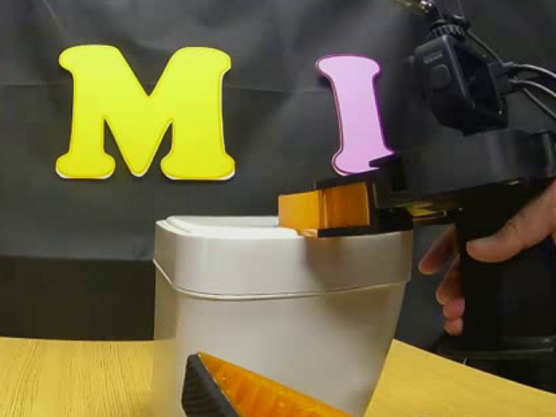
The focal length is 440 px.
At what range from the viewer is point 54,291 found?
2.148ft

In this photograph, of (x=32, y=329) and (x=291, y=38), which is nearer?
(x=32, y=329)

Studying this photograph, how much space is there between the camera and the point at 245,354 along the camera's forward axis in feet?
0.89

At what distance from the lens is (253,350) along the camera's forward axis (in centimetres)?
27.2

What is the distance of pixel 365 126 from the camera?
36.21 inches

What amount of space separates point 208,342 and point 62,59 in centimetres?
69.5

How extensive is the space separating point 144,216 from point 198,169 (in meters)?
0.15

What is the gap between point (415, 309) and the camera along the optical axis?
3.020 ft

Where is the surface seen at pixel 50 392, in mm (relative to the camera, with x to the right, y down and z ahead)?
(-268, 283, 455)

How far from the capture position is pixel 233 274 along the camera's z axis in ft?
0.86

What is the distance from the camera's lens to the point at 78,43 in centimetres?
71.1

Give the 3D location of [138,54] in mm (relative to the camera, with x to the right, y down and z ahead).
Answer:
(-254, -346, 760)

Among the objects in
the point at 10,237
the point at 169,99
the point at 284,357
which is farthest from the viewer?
the point at 169,99

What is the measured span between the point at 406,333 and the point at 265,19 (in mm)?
838

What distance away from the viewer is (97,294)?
0.69 metres

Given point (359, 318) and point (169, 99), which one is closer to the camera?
point (359, 318)

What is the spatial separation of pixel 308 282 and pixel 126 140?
58.7cm
